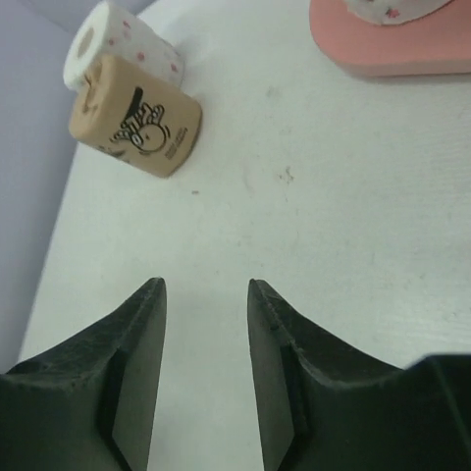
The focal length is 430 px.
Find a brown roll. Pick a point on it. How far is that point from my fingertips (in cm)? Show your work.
Where the fingertips would meet: pixel (205, 287), depth ~ 14.9 cm
Brown roll: pixel (135, 118), depth ~ 44.2 cm
Ahead = object depth - fingertip depth = 44.2 - 14.9 = 29.3 cm
Right of the fingertips ~ -7.9 cm
Down from the fingertips ~ -13.9 cm
Total distance = sqrt(ahead**2 + right**2 + down**2) = sqrt(29.3**2 + (-7.9)**2 + (-13.9)**2) = 33.4 cm
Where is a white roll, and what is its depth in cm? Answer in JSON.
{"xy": [115, 33], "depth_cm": 49.1}
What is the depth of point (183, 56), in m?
0.57
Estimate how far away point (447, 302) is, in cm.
24.3
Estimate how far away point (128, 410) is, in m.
0.08
